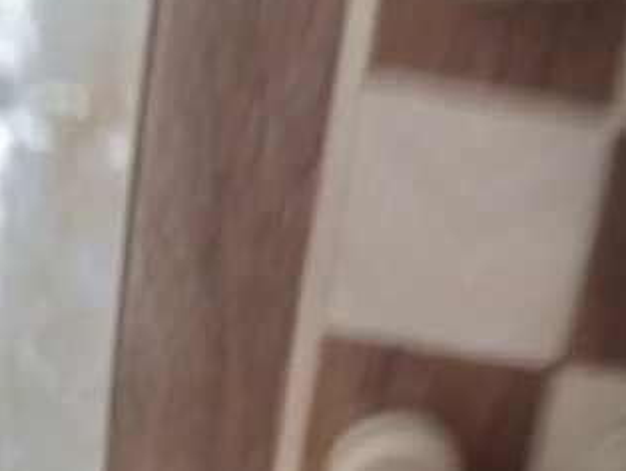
Q: What's the depth to the spot at 599,456?
A: Depth: 0.127 metres.
Q: Less than 0.3 metres from the camera: is that where the spot at 146,410 is? (yes/no)
A: Yes.
Q: How far away from the viewer does the spot at 467,356 sit?
A: 0.125 metres.
Q: Compute the norm of the vector from the spot at 132,346 to the spot at 599,456.
A: Estimated: 0.061 metres.
Q: What's the range from the camera to the spot at 441,414?
A: 0.127 metres or so.
